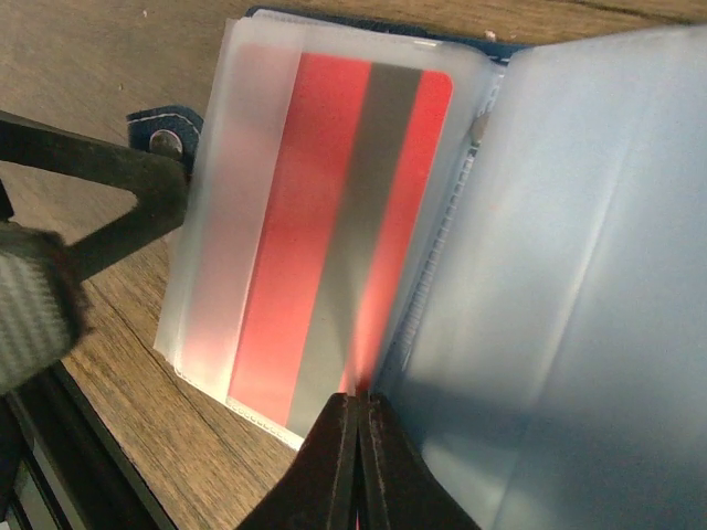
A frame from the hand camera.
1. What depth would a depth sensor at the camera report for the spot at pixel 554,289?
around 7.5 cm
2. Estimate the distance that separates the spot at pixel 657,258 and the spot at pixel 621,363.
around 1.8 cm
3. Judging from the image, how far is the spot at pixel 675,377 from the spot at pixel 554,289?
around 2.2 cm
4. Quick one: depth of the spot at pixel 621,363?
around 7.1 cm
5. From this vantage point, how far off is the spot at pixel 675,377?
around 6.7 cm
